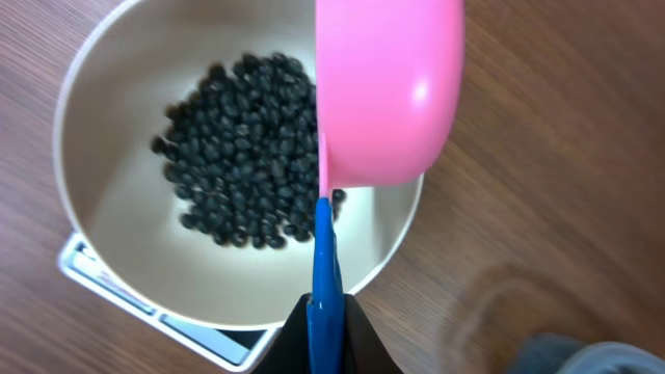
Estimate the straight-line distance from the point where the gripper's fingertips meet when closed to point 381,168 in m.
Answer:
0.047

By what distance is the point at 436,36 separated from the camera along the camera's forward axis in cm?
9.2

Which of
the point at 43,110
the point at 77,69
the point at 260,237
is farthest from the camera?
the point at 43,110

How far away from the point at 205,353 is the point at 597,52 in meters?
0.403

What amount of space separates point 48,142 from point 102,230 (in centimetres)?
13.4

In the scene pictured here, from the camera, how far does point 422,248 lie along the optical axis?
0.909 ft

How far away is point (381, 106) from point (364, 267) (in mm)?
98

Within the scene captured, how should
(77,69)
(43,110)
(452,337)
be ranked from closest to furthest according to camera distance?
(77,69), (43,110), (452,337)

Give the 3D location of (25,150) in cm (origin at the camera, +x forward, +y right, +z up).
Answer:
(23.7, -21.6, 2.6)

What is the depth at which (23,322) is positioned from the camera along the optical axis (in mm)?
242

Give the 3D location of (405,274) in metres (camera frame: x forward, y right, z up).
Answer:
(0.276, 0.063, -0.073)

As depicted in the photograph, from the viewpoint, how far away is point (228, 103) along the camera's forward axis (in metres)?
0.202

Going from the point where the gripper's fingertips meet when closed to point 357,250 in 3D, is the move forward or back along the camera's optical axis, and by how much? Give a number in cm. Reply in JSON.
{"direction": "forward", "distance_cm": 9.3}

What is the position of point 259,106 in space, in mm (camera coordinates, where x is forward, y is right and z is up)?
(207, -43, 49)

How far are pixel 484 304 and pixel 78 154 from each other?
30.5 centimetres

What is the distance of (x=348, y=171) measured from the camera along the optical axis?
0.112 m

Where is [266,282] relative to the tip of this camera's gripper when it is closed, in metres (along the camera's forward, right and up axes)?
(0.099, -0.036, -0.020)

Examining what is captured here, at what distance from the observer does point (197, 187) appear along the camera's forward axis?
0.687 ft

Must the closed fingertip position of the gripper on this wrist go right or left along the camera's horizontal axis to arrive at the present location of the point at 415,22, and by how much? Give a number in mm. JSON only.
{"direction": "right", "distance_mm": 24}

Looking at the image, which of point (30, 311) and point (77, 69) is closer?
point (77, 69)

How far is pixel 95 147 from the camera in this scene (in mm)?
163

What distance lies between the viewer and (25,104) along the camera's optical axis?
236mm

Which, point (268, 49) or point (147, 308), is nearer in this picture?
point (268, 49)

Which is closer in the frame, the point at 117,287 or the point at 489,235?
the point at 117,287

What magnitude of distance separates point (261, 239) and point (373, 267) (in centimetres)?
8.3

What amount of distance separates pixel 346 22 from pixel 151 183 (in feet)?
0.516

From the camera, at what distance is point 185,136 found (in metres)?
0.204
